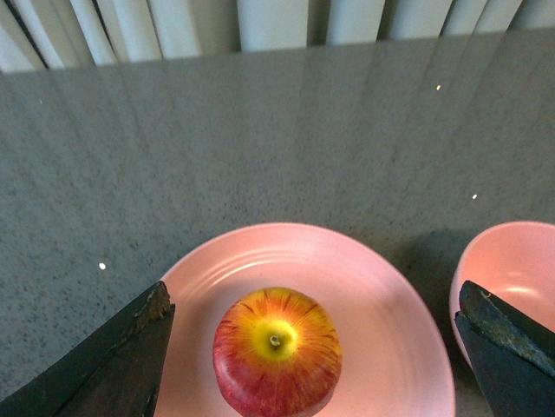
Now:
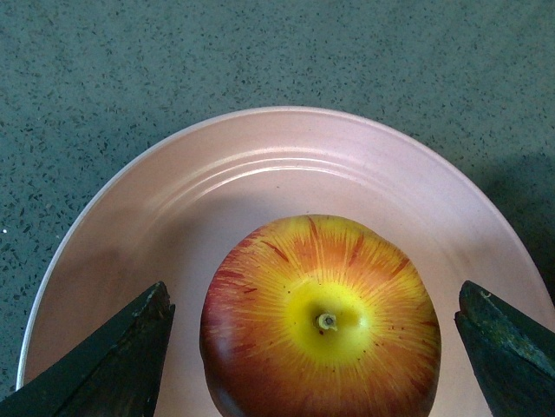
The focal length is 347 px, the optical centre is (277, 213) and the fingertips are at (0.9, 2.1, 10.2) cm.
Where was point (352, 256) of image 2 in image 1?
[284, 306]
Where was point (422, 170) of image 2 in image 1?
[350, 253]
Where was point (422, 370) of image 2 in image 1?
[322, 358]
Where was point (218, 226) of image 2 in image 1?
[224, 303]
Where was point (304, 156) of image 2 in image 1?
[276, 253]
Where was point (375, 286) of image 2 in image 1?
[297, 319]
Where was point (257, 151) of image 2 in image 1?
[246, 253]
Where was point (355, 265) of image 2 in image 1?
[286, 310]
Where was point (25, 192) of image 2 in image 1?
[105, 295]
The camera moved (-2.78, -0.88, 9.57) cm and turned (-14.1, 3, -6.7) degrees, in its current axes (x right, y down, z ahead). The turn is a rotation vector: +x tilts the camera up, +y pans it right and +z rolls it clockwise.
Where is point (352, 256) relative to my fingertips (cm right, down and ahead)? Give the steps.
In image 1: (284, 306)
Lens distortion: small
Corrected for the turn = (284, 306) rotated by (14.1, -3, 6.7) degrees = (260, 218)
Parallax in x = 260 - 352 = -92 px
Pixels from centre = 260 - 277 = -17 px
Depth = (focal length · move right - pixels from centre · move ahead) / parallax = (347 · (-2.78) - (-17) · 9.57) / (-92) = (-964.66 - (-162.69)) / (-92) = -801.97 / (-92) = 8.7 cm
Right of the camera = (x - centre x) · depth / focal length = (352 - 277) · 8.7 / 347 = 1.9 cm
Down from the camera = (y - centre y) · depth / focal length = (256 - 213) · 8.7 / 347 = 1.1 cm
From the fingertips = (right, down, depth) - fingertips = (1.9, 1.1, 8.7) - (0.9, 2.1, 10.2) = (1.0, -1.0, -1.5) cm
If I closed now, would that point be between the fingertips? maybe
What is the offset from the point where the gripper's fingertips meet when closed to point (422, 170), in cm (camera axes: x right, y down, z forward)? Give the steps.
In image 1: (350, 253)
Lens distortion: small
Corrected for the turn = (350, 253) rotated by (14.1, -3, 6.7) degrees = (331, 175)
Parallax in x = 331 - 422 = -91 px
Pixels from centre = 331 - 277 = 54 px
Depth = (focal length · move right - pixels from centre · move ahead) / parallax = (347 · (-2.78) - 54 · 9.57) / (-91) = (-964.66 - 516.78) / (-91) = -1481.44 / (-91) = 16.3 cm
Right of the camera = (x - centre x) · depth / focal length = (422 - 277) · 16.3 / 347 = 6.8 cm
Down from the camera = (y - centre y) · depth / focal length = (170 - 213) · 16.3 / 347 = -2.0 cm
From the fingertips = (right, down, depth) - fingertips = (6.8, -2.0, 16.3) - (0.9, 2.1, 10.2) = (5.9, -4.1, 6.1) cm
If I closed now, would that point be between the fingertips? no
